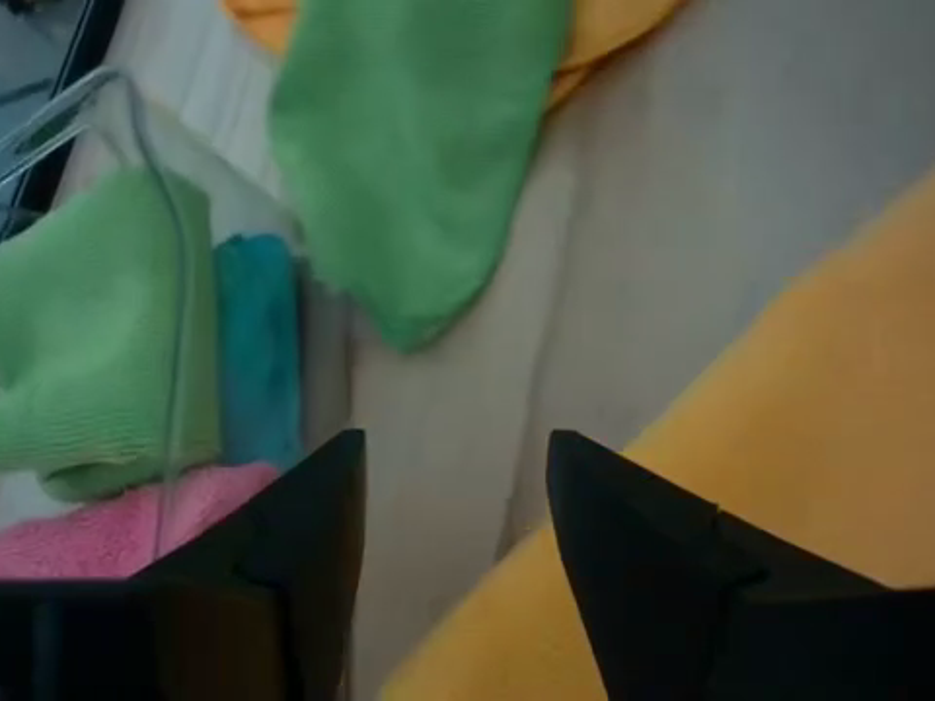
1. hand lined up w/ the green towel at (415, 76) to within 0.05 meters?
Nope
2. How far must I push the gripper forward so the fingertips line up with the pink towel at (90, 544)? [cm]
Roughly 5.9 centimeters
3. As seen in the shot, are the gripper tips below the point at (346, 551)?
Nope
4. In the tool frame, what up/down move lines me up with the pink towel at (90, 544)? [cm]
6.1 centimeters down
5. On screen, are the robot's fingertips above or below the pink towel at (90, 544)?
Above
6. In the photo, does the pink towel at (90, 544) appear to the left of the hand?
Yep
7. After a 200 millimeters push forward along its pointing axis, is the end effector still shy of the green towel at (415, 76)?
Nope
